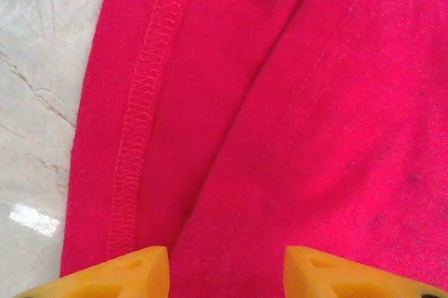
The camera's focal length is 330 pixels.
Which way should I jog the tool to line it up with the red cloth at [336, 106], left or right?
Right
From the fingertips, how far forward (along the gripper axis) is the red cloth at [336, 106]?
0.037 m
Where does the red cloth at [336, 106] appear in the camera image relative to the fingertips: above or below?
Above
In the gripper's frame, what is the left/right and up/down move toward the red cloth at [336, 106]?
0.038 m right / 0.034 m up
